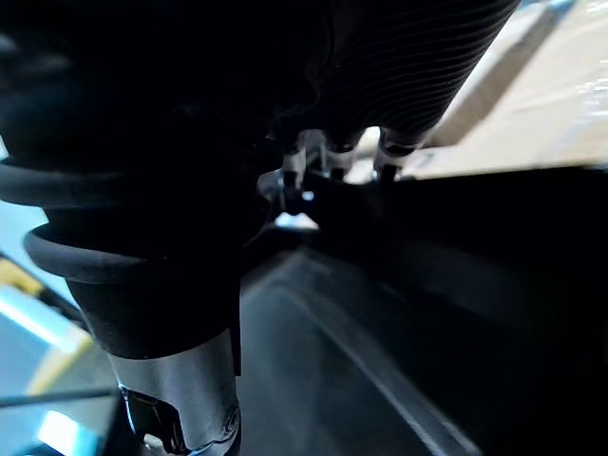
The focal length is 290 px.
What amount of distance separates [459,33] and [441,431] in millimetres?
122

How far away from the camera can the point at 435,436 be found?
10.6 cm

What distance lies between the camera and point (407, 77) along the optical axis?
67 millimetres

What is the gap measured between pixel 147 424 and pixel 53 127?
7.8cm

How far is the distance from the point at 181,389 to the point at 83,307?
0.032m

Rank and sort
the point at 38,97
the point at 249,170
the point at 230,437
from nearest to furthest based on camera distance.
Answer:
1. the point at 38,97
2. the point at 249,170
3. the point at 230,437

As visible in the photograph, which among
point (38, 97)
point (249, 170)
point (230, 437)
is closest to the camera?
point (38, 97)

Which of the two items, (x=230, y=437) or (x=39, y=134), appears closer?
(x=39, y=134)

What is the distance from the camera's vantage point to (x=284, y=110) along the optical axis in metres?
0.060

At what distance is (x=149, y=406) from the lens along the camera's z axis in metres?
0.079

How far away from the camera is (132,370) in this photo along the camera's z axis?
7.4cm

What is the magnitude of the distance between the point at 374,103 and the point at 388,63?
0.014 m

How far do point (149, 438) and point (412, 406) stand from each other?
0.093 metres

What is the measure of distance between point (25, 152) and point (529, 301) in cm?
14.7

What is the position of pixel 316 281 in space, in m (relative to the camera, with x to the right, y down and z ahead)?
(0.012, 0.024, 0.164)

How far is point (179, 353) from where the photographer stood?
0.238 ft

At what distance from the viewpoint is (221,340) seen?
7.7 cm

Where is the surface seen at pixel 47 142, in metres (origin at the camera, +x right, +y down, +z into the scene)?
(-0.040, -0.016, 0.046)

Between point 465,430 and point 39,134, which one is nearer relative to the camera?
point 39,134

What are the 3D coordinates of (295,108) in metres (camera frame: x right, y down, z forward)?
(0.000, -0.028, 0.062)

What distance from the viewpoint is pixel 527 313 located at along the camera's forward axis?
0.103m

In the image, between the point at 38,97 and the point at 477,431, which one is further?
the point at 477,431

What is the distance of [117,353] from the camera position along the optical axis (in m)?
0.072
